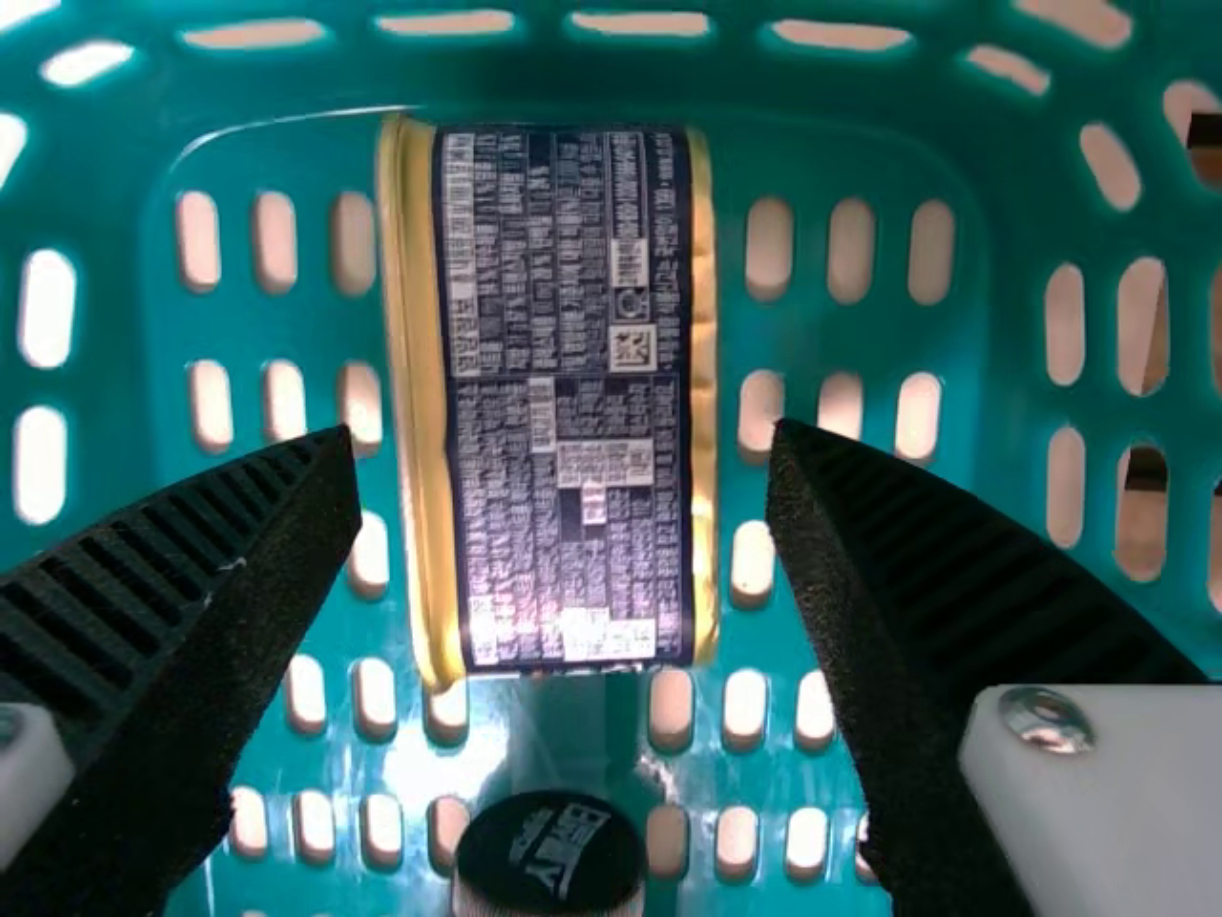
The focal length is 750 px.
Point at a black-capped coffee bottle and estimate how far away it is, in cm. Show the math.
Position in the image: (550, 854)
Opposite edges: (457, 853), (644, 853)
Size in the image = 644 − 457 = 187 px
True size ≈ 3.9 cm
Depth = focal length × true size / size in the image = 750 × 3.9 / 187 = 15.6 cm
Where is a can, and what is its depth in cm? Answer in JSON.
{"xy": [575, 402], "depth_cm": 11.5}
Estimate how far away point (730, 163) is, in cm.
15.8
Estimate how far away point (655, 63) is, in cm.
14.1
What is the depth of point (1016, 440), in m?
0.155
